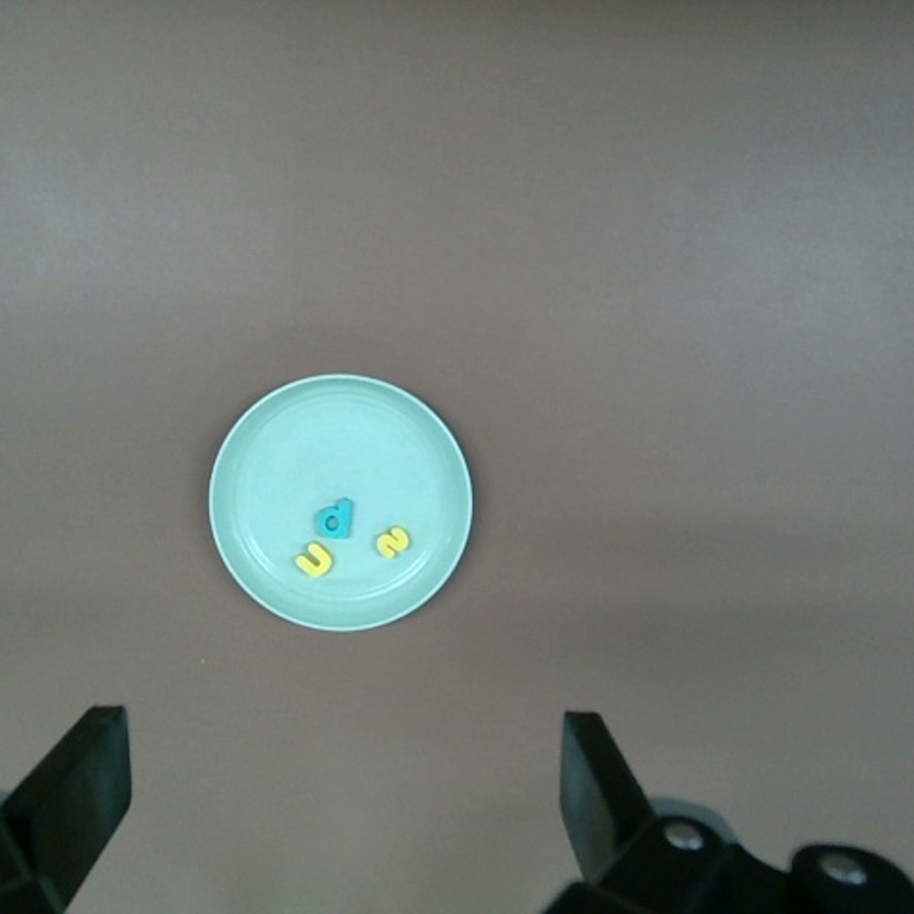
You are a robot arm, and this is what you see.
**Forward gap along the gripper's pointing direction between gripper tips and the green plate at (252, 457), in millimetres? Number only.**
406

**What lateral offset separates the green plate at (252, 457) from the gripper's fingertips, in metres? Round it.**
0.10 to the left

